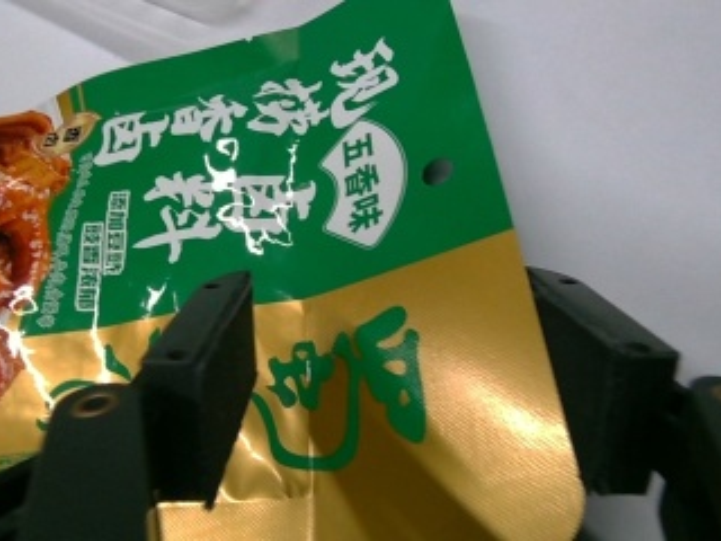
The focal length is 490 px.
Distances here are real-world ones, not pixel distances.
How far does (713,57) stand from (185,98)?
16.2 cm

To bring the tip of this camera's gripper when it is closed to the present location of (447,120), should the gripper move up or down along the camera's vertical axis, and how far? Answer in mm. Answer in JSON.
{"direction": "up", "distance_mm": 44}

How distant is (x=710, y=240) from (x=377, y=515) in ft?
0.330

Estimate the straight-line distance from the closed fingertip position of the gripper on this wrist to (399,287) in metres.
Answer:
0.005

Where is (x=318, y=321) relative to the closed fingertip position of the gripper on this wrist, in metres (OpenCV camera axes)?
(-0.015, 0.006, 0.004)

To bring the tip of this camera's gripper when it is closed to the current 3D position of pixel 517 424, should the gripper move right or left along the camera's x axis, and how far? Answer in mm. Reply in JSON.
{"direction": "right", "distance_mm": 23}

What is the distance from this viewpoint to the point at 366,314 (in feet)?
0.367

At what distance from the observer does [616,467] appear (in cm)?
7.3

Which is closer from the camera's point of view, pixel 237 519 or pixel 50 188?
pixel 237 519

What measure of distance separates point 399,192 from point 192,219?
0.059m

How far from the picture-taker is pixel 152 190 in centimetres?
14.3

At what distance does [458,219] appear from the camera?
0.365ft

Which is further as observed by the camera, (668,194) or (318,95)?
(318,95)

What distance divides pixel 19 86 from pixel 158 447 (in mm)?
221

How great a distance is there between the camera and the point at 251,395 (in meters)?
0.110

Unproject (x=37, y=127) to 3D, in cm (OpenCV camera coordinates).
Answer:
(-12.3, -5.4, 18.0)

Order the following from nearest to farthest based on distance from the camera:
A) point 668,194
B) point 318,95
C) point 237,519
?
point 237,519 → point 668,194 → point 318,95

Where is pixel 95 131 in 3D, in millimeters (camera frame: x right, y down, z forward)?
(-90, -47, 163)

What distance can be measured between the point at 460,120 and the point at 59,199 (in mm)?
124

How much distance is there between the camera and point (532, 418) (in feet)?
0.289

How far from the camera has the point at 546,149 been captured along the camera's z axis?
141 millimetres

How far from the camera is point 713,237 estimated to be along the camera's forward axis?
0.120 m

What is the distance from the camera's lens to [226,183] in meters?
0.140

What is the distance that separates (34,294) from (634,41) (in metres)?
0.194

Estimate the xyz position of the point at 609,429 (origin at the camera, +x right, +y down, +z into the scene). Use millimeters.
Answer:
(36, 23, 71)

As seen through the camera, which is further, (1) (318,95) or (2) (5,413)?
(1) (318,95)

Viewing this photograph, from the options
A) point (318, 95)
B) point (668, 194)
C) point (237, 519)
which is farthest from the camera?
point (318, 95)
